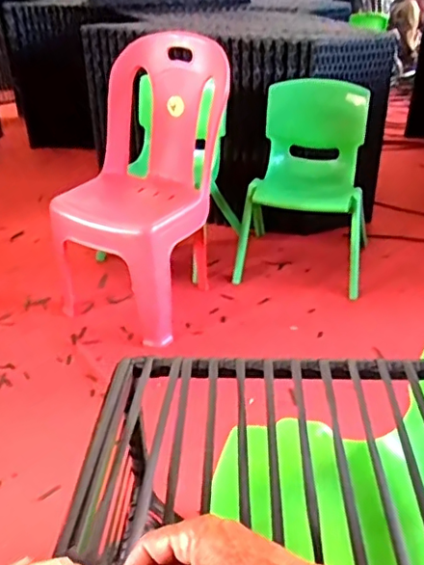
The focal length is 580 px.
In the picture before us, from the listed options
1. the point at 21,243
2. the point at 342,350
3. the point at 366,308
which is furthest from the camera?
the point at 21,243

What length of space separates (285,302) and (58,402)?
66.7 cm

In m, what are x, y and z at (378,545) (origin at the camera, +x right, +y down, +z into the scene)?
(0.242, 0.382, 0.807)

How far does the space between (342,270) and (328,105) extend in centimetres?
46.3

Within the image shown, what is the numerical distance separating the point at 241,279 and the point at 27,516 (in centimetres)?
92.2

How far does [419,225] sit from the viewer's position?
204.4 cm

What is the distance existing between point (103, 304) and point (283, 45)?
90.1 cm

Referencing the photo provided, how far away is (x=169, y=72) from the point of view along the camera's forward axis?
149.6 centimetres

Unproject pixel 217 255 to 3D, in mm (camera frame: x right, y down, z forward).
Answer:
(17, -80, 1789)

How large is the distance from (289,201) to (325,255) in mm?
205

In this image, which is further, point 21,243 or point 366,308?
point 21,243

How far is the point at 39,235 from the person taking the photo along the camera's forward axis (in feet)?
6.504

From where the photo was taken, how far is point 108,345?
1467mm

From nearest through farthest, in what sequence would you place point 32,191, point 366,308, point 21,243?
point 366,308
point 21,243
point 32,191

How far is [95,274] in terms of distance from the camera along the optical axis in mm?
1735

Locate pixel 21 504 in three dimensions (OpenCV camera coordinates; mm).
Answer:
(-346, 405, 1042)

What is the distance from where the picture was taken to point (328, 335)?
1.489 m

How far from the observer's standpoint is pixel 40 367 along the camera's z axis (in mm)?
1396

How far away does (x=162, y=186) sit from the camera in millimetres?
1605

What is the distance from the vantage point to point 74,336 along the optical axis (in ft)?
4.897

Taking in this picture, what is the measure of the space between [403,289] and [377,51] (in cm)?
68.8

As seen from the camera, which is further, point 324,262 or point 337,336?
point 324,262

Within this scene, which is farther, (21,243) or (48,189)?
(48,189)
